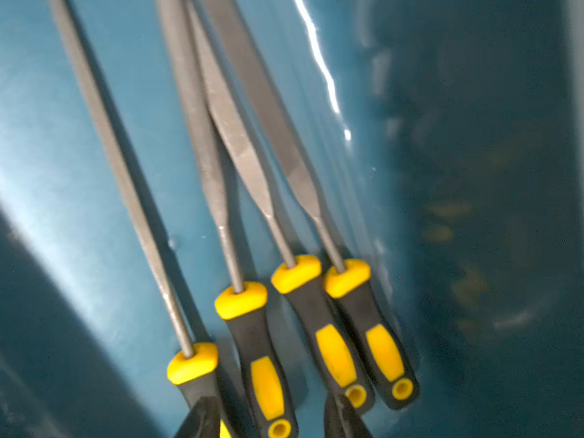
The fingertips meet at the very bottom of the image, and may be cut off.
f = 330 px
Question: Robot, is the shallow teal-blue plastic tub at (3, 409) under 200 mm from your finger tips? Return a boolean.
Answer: True

